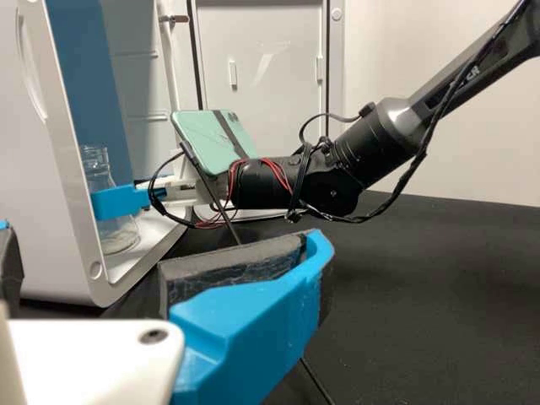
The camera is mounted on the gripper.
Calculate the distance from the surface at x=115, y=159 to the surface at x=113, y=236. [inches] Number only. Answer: 4.7
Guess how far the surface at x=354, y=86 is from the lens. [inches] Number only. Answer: 27.6
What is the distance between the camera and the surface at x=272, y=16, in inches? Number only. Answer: 22.1
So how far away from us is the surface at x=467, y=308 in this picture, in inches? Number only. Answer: 15.9
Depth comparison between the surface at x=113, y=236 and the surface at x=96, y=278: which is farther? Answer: surface at x=113, y=236
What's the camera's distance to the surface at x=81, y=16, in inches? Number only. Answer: 19.5
